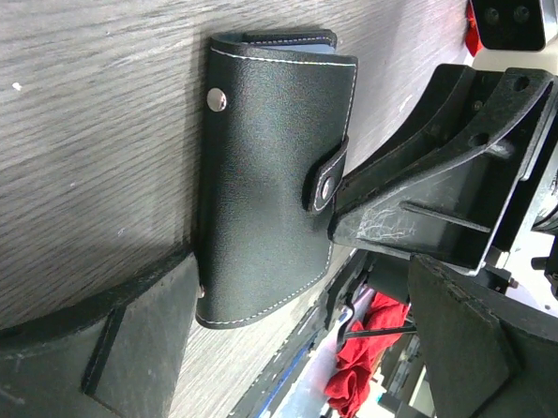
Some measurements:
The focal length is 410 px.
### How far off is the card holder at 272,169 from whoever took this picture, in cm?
about 14.2 cm

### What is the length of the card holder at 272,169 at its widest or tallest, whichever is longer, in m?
about 0.117 m

